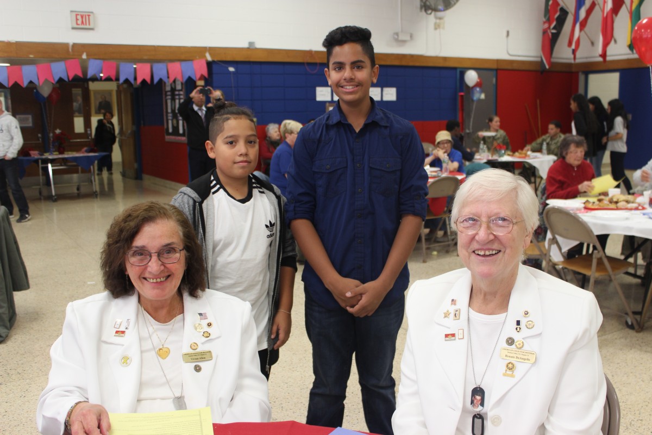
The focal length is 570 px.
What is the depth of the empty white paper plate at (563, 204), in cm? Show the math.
Edges: (546, 202), (584, 201)
True span ≈ 29.4 cm
Apparent span = √((584 − 546)² + (202 − 201)²) = 38 px
Depth = focal length × true span / apparent span = 570 × 29.4 / 38 = 441.0 cm
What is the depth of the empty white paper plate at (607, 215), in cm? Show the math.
Edges: (584, 215), (629, 215)
True span ≈ 30.6 cm
Apparent span = 629 − 584 = 45 px
Depth = focal length × true span / apparent span = 570 × 30.6 / 45 = 387.6 cm
